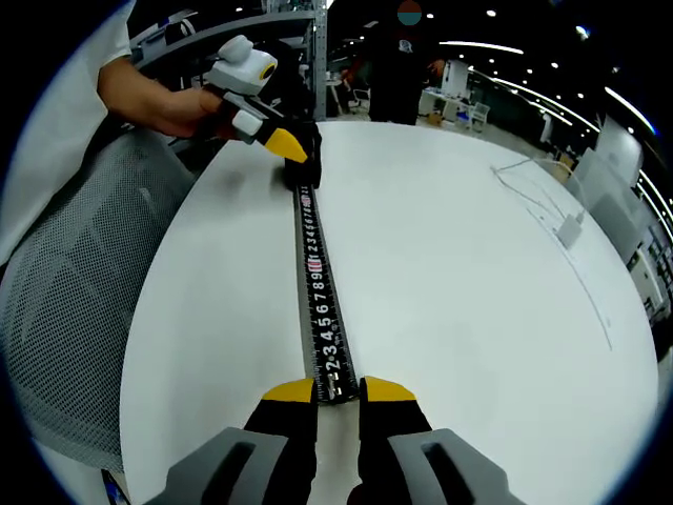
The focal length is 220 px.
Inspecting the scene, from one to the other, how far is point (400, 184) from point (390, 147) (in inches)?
5.44

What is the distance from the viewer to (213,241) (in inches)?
7.98

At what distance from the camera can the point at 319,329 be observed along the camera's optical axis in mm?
140

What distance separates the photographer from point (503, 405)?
109 mm

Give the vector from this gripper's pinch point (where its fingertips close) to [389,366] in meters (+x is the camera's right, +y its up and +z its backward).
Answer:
(0.030, -0.004, -0.010)

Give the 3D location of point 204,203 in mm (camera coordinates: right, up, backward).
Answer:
(-176, 85, -246)

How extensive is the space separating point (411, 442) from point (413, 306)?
0.123m

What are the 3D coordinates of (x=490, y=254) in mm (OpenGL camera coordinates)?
(164, 15, -201)

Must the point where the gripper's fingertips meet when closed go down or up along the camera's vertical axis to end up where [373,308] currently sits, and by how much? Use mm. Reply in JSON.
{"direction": "up", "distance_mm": 31}

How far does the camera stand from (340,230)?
213 millimetres

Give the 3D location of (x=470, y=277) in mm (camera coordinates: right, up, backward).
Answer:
(122, -9, -181)

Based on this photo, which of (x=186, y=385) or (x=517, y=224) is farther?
(x=517, y=224)

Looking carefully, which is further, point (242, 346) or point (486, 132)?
point (486, 132)

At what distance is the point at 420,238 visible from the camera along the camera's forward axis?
210 mm

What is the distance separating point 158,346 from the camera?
0.131 metres

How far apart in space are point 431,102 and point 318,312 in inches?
190.11

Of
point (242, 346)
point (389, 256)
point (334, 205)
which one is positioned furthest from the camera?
point (334, 205)

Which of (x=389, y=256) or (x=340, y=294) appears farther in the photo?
(x=389, y=256)

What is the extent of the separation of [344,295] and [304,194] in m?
0.138

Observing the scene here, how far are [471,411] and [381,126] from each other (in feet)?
1.814

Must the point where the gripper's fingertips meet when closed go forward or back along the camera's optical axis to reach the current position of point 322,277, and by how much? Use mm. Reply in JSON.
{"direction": "forward", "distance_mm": 45}

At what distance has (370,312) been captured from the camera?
160 millimetres

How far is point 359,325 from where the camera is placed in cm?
15.4

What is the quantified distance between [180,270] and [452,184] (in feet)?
1.198

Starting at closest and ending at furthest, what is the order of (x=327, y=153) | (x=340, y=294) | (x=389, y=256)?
1. (x=340, y=294)
2. (x=389, y=256)
3. (x=327, y=153)

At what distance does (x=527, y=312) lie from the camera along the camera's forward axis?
156mm

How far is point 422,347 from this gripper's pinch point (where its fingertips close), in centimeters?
5.8
